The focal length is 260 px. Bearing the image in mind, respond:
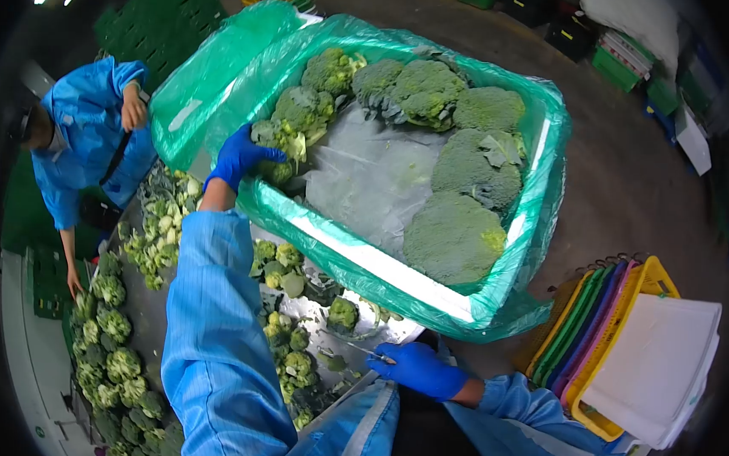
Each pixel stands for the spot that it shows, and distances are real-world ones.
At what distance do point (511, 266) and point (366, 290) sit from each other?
18.0cm

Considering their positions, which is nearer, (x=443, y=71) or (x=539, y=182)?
(x=539, y=182)

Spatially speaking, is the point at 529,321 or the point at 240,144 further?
the point at 240,144

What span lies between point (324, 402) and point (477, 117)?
61.9 cm

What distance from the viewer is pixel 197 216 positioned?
0.901 feet

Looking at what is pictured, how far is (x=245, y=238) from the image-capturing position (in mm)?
321

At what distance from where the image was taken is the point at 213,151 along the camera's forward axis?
42.0 cm

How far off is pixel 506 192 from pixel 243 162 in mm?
382

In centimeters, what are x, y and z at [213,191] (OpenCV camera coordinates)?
(-21.0, -4.9, 31.6)

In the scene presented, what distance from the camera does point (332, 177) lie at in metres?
0.51

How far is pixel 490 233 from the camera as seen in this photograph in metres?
0.27

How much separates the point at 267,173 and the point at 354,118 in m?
0.23

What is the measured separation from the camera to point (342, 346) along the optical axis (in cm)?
55.4

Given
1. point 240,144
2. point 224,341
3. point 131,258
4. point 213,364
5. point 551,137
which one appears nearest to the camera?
point 213,364

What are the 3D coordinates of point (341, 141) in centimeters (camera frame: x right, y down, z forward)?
(-4.7, -17.8, 51.9)

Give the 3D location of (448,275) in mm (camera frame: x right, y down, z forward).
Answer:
(101, 57, 299)

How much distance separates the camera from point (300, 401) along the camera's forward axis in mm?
431

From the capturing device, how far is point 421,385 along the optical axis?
336 mm

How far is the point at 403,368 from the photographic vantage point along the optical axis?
1.192ft

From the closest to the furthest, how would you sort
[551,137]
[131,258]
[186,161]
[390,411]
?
[390,411] < [551,137] < [186,161] < [131,258]

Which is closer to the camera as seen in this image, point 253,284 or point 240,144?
point 253,284

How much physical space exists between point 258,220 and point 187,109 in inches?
20.19

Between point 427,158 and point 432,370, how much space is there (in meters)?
0.37
